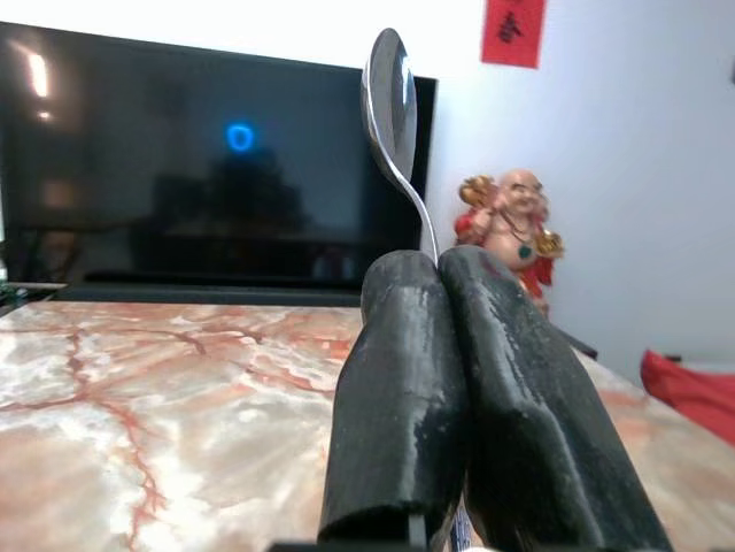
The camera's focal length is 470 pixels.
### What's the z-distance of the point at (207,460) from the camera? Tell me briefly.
It's about 395mm away.

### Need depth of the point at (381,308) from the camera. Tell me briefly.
About 72mm from the camera.

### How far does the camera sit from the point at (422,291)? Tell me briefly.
It's roughly 74mm from the lens.

